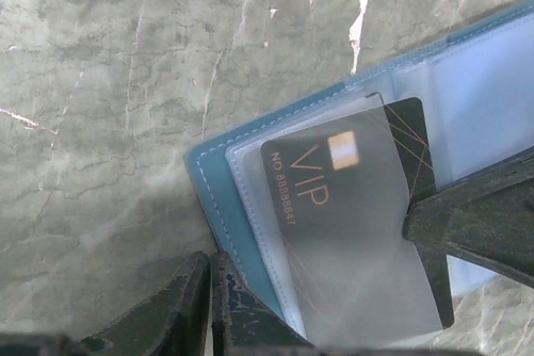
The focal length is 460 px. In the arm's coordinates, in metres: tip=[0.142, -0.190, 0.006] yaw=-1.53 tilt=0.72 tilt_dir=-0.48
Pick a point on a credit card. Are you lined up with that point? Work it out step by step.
Credit card: at (341, 235)
Spot straight below the gripper: (205, 255)
Error right in the picture ≈ 0.047 m
Error up in the picture ≈ 0.004 m
Picture right, in the arm's axes = (cos(yaw), sin(yaw)) = (cos(-1.53), sin(-1.53)) = (0.041, -0.999)
Picture up, in the arm's axes = (-sin(yaw), cos(yaw)) = (0.999, 0.041)
Move = error right * picture right + error up * picture up = 0.047 * (0.041, -0.999) + 0.004 * (0.999, 0.041) = (0.006, -0.047) m
Goal = tip + move = (0.142, -0.190) + (0.006, -0.047) = (0.148, -0.237) m
Distance to move = sqrt(0.006^2 + (-0.047)^2) = 0.047 m
Lined up (within 0.02 m)? 0.047 >= 0.02, so no
